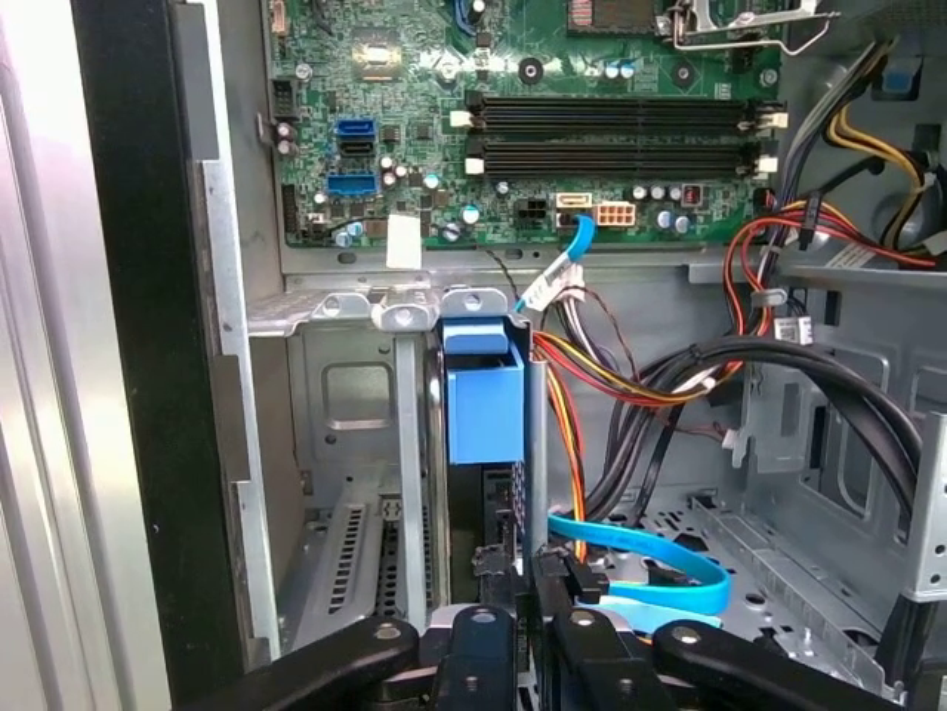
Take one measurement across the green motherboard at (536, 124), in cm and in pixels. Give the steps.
Physical span: about 21.6 cm
Endpoints: (274, 124), (719, 124)
Span in the image = 719 - 274 = 445 px
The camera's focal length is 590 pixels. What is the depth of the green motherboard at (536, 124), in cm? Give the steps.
Distance = focal length * physical span / span in the image = 590 * 21.6 / 445 = 28.6 cm
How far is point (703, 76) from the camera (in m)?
0.288
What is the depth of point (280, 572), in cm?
23.4
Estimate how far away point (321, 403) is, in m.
0.317
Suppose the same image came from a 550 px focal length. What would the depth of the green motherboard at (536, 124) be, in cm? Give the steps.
Distance = focal length * physical span / span in the image = 550 * 21.6 / 445 = 26.7 cm
